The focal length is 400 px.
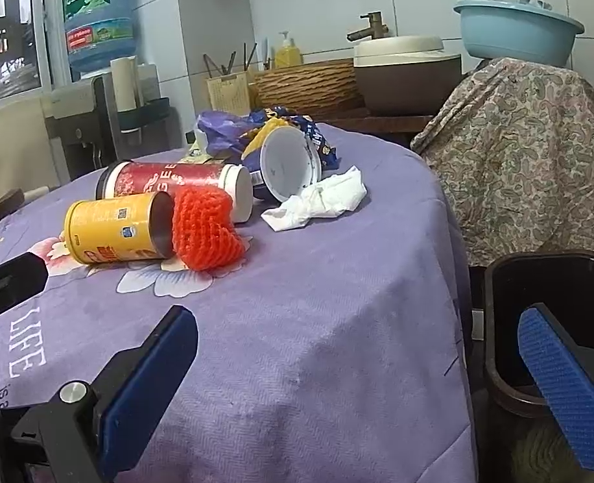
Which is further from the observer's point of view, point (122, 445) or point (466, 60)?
point (466, 60)

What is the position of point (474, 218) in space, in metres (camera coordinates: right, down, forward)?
(0.417, -0.049, 0.877)

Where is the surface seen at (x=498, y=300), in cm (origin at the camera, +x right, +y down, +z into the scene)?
(30.4, 9.8, 55.1)

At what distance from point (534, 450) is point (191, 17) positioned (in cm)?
141.8

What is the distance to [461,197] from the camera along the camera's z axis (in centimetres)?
86.4

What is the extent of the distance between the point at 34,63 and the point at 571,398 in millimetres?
1687

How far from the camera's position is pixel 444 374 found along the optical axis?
27.9 cm

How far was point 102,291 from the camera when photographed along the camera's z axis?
1.134 ft

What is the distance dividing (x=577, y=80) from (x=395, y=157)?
53.4 centimetres

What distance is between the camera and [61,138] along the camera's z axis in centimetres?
124.7

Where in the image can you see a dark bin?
(571, 321)

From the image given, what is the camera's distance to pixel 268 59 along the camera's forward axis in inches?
55.80

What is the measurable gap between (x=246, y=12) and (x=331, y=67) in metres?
0.657

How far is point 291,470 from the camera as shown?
20.1 cm

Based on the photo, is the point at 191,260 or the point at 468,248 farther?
the point at 468,248

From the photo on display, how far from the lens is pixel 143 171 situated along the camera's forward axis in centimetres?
42.5

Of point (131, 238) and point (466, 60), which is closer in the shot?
point (131, 238)

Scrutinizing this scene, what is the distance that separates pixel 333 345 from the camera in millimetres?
248
